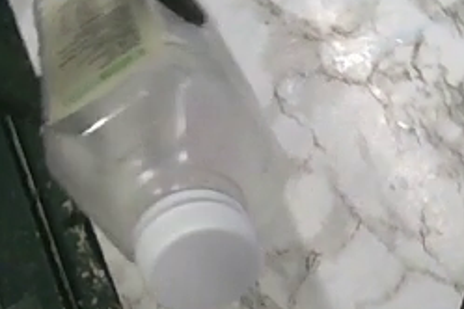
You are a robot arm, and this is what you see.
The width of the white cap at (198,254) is 3.8 centimeters.
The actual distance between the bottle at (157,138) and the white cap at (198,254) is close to 4.7 centimeters.
